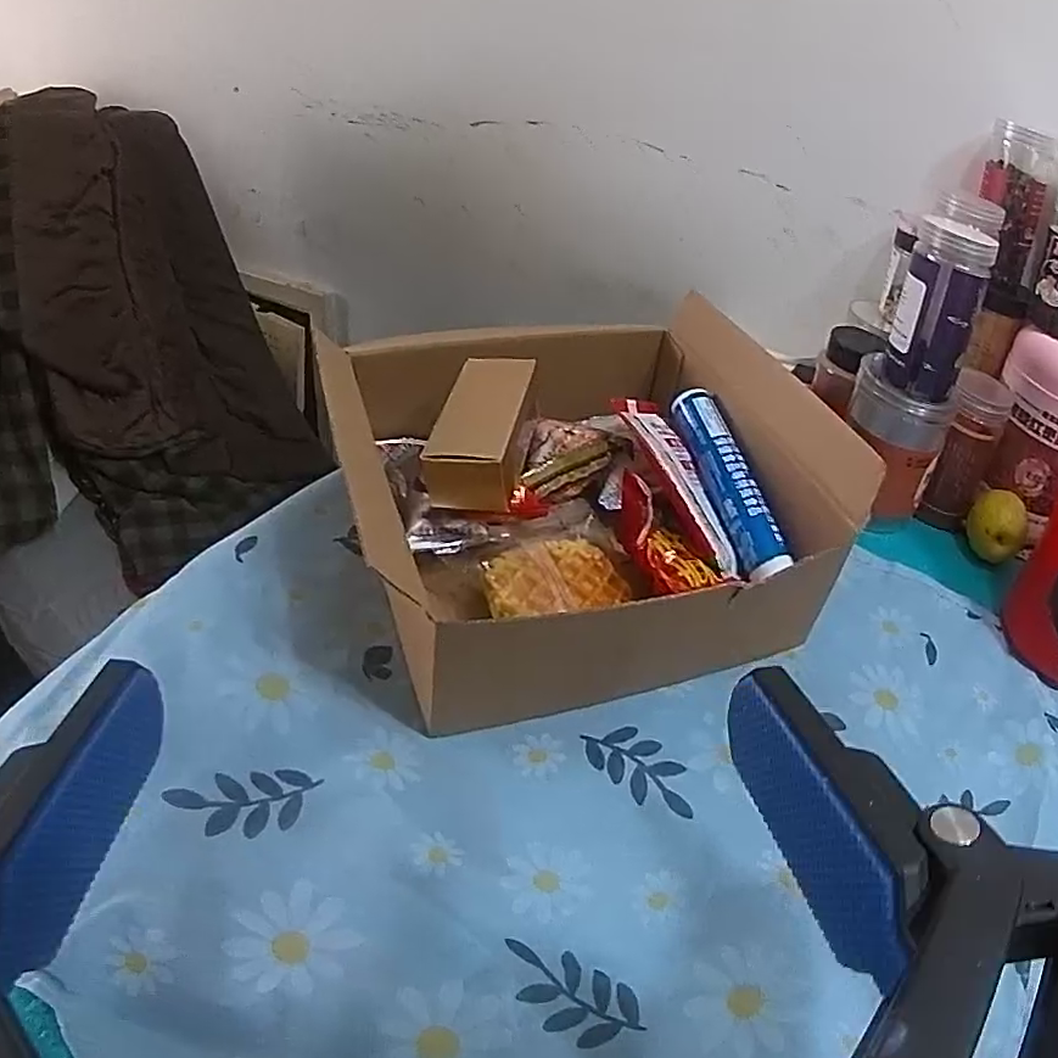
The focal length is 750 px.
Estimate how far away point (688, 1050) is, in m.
0.213
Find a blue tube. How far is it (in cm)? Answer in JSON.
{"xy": [729, 480], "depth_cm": 43.3}
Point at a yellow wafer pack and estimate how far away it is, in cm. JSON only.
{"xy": [559, 580], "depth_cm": 38.9}
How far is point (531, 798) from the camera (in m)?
0.319
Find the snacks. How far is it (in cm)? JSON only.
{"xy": [600, 521], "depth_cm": 45.4}
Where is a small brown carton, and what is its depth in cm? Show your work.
Position in the image: (476, 432)
Edge pixels: (433, 426), (517, 439)
Span in the image = √((517 - 433)² + (439 - 426)²) = 85 px
Physical span ≈ 4.7 cm
Distance = focal length · physical span / span in the image = 750 · 4.7 / 85 = 41.5 cm
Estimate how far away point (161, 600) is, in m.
0.394
